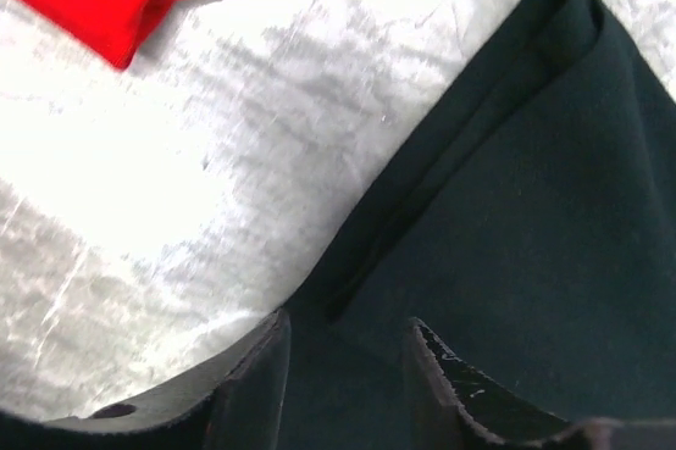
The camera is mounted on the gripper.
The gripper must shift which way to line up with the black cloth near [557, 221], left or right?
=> right
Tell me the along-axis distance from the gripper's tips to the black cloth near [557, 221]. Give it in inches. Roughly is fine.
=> roughly 2 in
